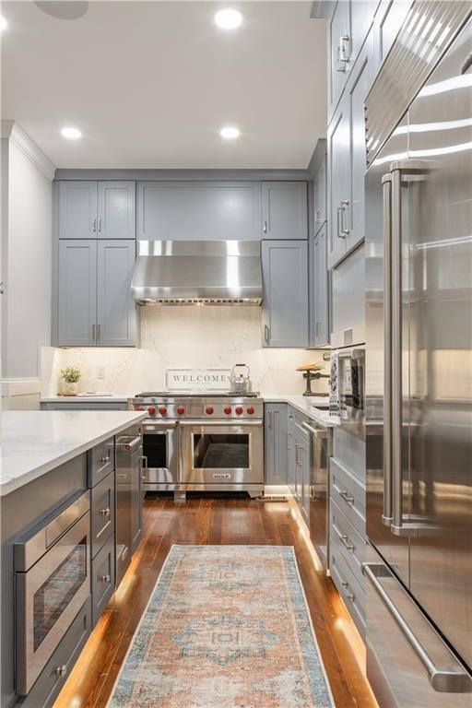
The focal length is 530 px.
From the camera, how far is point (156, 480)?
4.58m

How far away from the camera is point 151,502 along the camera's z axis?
14.8ft

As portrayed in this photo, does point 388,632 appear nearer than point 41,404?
Yes

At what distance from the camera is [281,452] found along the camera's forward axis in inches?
183

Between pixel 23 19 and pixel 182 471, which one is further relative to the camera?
pixel 182 471

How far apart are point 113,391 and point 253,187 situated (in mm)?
2379

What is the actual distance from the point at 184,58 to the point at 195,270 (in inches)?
76.7

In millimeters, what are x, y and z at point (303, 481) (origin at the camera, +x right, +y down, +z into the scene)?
(448, 845, 3477)

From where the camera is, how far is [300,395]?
5.11 m

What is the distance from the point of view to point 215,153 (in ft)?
14.9

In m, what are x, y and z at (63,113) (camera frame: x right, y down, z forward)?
(-1.27, -1.76, 3.86)

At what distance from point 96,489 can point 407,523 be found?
1.34m

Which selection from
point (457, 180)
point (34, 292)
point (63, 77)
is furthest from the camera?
point (34, 292)

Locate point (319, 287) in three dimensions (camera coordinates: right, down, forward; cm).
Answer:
(73, -58, 459)

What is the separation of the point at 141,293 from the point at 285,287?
4.37 ft

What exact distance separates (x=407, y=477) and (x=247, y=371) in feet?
13.0

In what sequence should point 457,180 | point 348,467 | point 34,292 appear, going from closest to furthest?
point 457,180 → point 348,467 → point 34,292

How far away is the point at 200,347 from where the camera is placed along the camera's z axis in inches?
205

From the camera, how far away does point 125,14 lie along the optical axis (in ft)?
9.12

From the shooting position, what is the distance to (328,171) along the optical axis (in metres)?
2.81

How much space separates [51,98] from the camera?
3646mm

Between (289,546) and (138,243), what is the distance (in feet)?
9.85

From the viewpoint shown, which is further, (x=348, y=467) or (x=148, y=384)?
(x=148, y=384)
